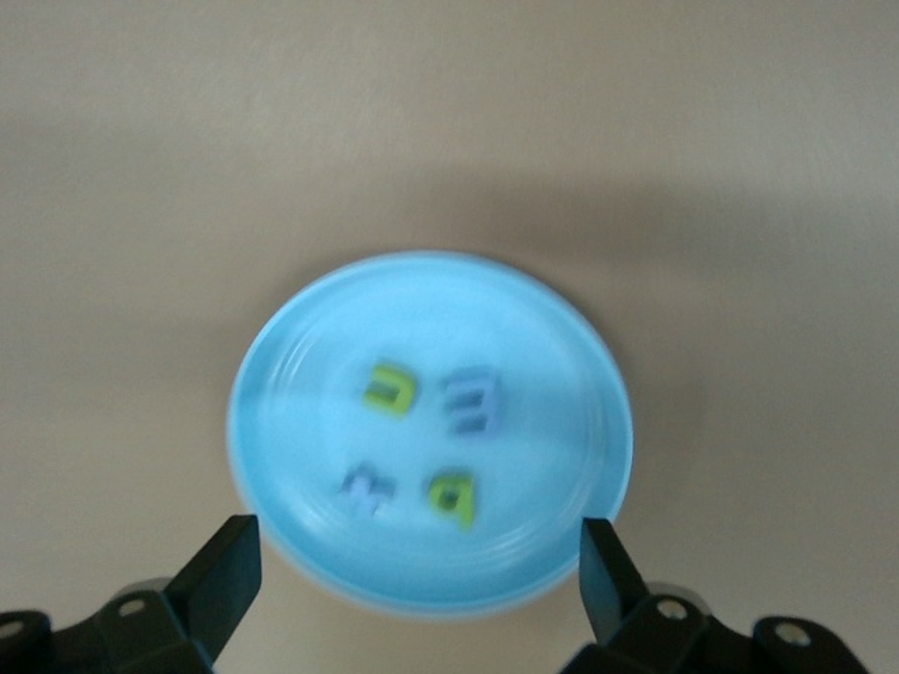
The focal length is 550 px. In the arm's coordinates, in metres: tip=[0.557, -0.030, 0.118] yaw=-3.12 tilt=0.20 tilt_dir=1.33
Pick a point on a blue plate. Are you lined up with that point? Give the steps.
Blue plate: at (429, 417)
Spot straight below the gripper: (446, 397)
Offset right in the picture ~ -0.009 m
Offset up in the picture ~ -0.013 m
Picture right, in the arm's axes = (cos(yaw), sin(yaw)) = (cos(-3.12), sin(-3.12)) = (-1.000, -0.022)
Picture up, in the arm's axes = (-sin(yaw), cos(yaw)) = (0.022, -1.000)
Move = offset right * picture right + offset up * picture up = -0.009 * (-1.000, -0.022) + (-0.013) * (0.022, -1.000) = (0.009, 0.013) m
New position = tip + move = (0.557, -0.030) + (0.009, 0.013) = (0.566, -0.017) m
Distance to move = sqrt(0.009**2 + 0.013**2) = 0.016 m
Lined up (within 0.02 m)? 0.016 < 0.02, so yes
